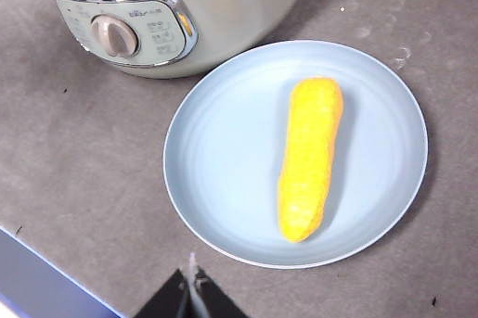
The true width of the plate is 20 cm.
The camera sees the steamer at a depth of 32 cm.
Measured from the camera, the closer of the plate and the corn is the corn.
